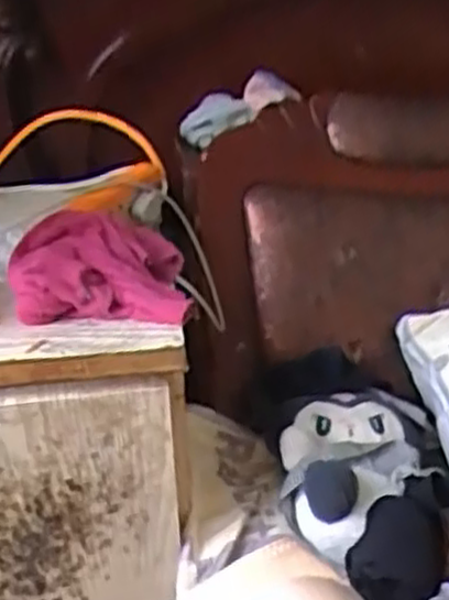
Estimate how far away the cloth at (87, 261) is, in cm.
71.4
